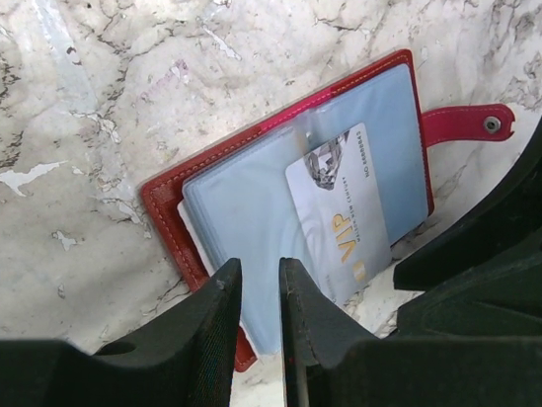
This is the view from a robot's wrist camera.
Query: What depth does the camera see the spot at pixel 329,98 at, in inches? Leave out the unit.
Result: 8
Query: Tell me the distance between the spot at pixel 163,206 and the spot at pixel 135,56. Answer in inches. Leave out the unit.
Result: 2
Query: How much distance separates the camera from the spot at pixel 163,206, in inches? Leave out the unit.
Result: 7
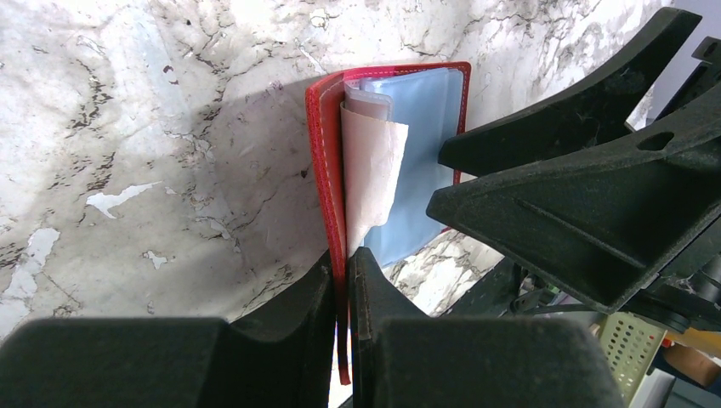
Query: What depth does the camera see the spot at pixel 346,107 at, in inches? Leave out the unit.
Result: 5
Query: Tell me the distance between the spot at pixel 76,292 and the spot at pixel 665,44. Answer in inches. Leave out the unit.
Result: 10
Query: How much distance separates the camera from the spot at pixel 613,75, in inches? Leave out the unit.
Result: 7
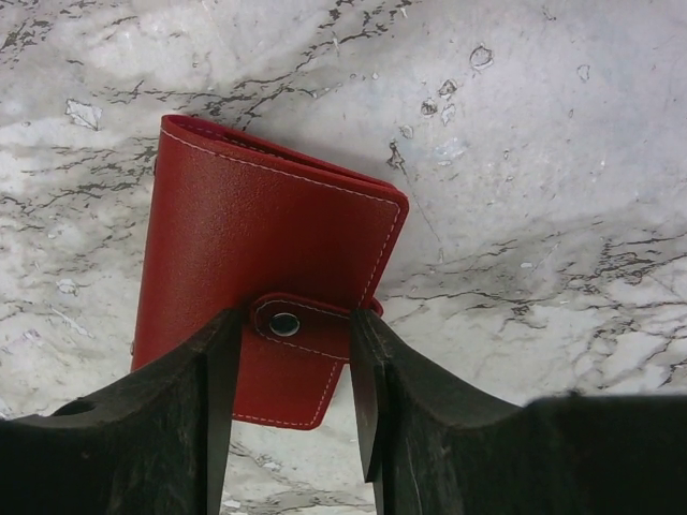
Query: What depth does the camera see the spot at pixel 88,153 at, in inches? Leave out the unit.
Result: 6
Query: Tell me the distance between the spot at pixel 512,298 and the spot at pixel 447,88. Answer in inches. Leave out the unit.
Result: 3
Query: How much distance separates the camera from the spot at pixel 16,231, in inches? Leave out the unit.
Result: 6
